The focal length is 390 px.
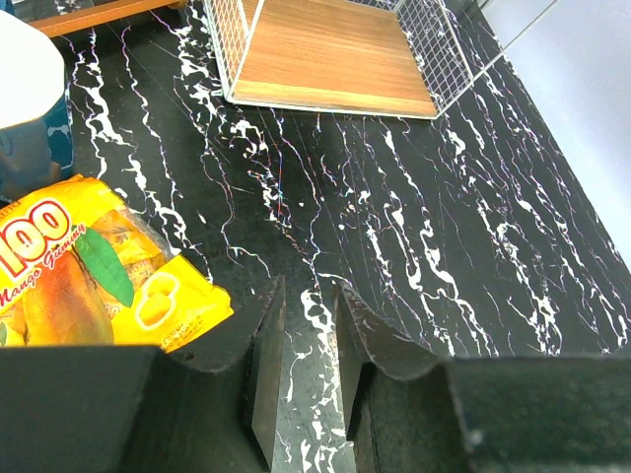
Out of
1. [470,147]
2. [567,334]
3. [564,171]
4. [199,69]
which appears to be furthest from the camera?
[564,171]

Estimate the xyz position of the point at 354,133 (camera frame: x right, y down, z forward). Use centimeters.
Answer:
(4.6, -13.0, 46.7)

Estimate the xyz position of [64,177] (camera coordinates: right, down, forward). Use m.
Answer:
(-0.186, -0.046, 0.281)

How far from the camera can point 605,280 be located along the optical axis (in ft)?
1.91

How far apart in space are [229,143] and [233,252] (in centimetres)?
11.7

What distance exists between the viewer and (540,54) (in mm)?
717

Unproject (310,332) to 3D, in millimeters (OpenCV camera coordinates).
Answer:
(-6, 83, 348)

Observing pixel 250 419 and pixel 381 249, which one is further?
pixel 381 249

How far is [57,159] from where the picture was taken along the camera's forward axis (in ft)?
0.83

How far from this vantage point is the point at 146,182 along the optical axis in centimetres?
33.5

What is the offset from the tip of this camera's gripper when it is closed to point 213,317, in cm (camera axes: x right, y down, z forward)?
(-6.4, 3.0, 9.7)

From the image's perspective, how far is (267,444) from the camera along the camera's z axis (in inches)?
3.84

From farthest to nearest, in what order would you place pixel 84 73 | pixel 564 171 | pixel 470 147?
1. pixel 564 171
2. pixel 470 147
3. pixel 84 73

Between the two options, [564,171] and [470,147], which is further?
[564,171]

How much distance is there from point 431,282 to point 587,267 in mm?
312

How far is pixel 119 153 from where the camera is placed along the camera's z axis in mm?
334

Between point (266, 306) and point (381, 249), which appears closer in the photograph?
point (266, 306)

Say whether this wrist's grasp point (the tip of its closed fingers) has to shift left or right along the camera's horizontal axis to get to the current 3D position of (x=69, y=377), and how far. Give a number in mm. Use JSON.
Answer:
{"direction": "left", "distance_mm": 19}

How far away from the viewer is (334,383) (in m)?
0.34

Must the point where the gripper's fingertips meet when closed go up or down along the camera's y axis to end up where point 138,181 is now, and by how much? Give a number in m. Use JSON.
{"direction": "up", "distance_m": 0.070}

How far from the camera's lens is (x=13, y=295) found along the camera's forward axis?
0.739ft

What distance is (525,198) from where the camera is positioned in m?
0.57

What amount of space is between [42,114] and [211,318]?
15.0 cm

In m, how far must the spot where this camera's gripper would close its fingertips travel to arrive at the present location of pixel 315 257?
0.23

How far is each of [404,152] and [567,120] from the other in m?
0.42

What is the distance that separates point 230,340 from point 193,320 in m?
0.16

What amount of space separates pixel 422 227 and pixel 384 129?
137mm
